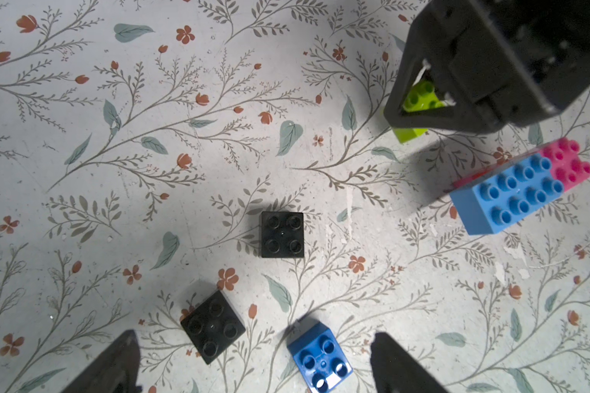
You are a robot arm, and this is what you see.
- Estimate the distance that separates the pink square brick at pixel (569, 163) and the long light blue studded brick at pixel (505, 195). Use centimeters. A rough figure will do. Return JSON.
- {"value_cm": 6}
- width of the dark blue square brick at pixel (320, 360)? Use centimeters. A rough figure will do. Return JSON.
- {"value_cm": 3}
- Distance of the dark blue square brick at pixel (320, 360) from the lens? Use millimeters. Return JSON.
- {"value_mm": 174}
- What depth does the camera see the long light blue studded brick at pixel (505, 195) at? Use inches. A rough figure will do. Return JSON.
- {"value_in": 7}
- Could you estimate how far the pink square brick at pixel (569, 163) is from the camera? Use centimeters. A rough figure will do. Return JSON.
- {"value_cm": 18}
